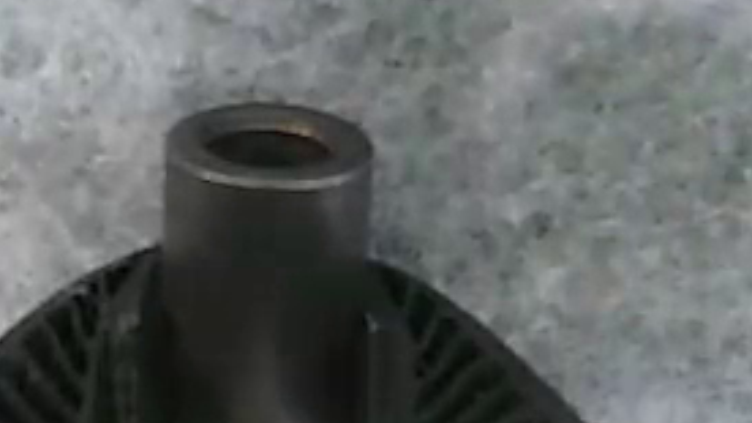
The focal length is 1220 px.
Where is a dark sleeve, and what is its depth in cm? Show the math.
Pixel: (260, 257)
Edge pixels: (168, 311), (364, 316)
Span in the image = √((364 − 168)² + (316 − 311)²) = 196 px
Real span ≈ 1.8 cm
Depth = focal length × real span / span in the image = 1220 × 1.8 / 196 = 11.2 cm
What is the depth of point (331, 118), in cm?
12.2
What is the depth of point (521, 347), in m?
0.14
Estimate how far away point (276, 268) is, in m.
0.11
